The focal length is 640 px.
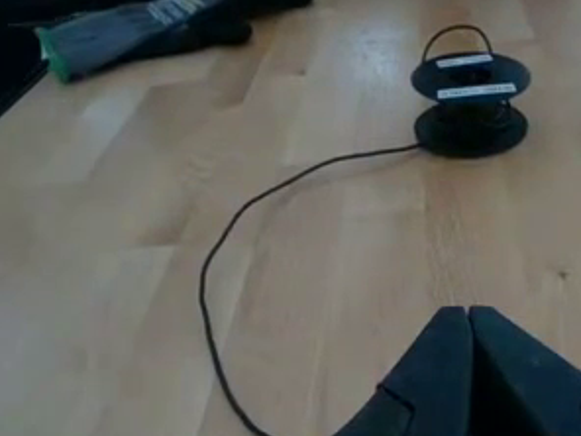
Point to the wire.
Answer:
(222,238)

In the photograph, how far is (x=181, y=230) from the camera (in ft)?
1.162

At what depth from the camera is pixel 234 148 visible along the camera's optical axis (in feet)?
1.360

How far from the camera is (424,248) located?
29.6cm

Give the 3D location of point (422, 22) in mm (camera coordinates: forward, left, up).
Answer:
(523, -111, 163)

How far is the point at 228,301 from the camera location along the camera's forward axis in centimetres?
30.0

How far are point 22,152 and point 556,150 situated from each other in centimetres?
35.6

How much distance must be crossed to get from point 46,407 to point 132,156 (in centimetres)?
19.8

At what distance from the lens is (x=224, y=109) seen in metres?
0.465

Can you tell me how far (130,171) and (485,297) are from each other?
0.810 feet

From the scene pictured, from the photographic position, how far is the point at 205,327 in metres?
0.290

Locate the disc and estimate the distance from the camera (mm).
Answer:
[474,79], 354 mm

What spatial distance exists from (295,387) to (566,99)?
25.2 centimetres

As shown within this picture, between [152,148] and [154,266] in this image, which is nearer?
[154,266]

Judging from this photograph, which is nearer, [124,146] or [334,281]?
[334,281]

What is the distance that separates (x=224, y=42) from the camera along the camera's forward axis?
0.572m

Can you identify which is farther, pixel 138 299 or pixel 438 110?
pixel 438 110

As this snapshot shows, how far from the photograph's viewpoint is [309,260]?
309 mm

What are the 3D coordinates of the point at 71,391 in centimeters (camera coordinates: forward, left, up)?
(27.9, 8.7, -7.1)
